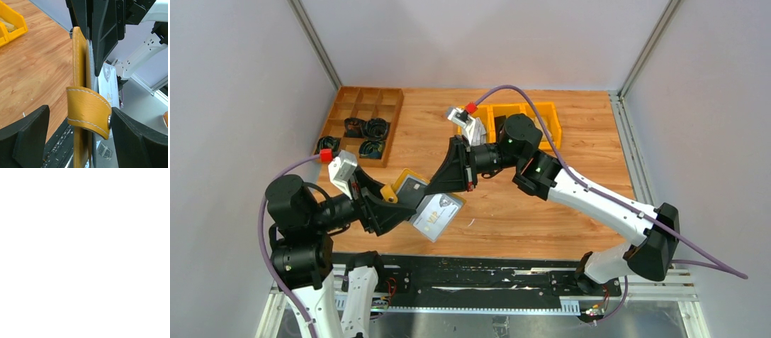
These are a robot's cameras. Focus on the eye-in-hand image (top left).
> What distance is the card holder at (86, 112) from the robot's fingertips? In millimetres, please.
40 mm
